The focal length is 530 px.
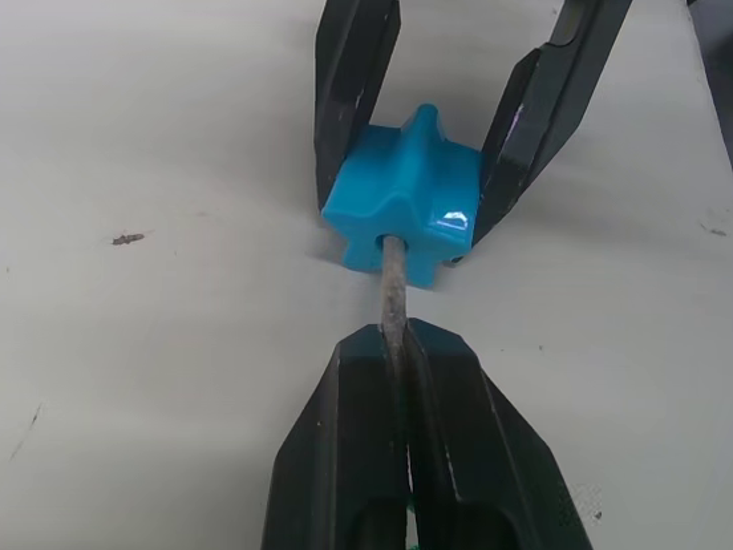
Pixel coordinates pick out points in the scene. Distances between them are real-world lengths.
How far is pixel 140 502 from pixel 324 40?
4.05 inches

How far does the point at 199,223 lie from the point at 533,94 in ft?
0.272

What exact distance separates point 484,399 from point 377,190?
0.193 ft

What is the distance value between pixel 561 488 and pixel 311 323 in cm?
6.9

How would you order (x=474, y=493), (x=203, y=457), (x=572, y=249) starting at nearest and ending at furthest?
(x=474, y=493) → (x=203, y=457) → (x=572, y=249)

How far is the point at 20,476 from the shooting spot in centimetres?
9.7

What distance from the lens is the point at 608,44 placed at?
0.363ft

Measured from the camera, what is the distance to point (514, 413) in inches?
2.72

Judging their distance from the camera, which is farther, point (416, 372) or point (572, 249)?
point (572, 249)

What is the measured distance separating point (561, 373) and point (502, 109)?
6.1 centimetres

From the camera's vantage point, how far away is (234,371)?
0.365 feet

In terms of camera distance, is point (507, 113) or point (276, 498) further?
point (507, 113)

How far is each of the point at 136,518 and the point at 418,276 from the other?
7.8cm

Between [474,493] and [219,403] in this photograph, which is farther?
[219,403]

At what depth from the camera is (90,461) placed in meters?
0.099

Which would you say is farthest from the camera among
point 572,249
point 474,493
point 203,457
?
point 572,249

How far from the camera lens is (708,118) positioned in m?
0.175

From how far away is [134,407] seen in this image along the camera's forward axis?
105 mm

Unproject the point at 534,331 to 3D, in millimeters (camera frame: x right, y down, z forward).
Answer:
(40, 13, 126)

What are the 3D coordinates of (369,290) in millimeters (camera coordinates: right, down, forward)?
(1, 4, 127)

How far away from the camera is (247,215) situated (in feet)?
0.440

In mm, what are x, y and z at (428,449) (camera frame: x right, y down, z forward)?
(8, 22, 66)

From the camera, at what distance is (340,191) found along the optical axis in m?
0.115
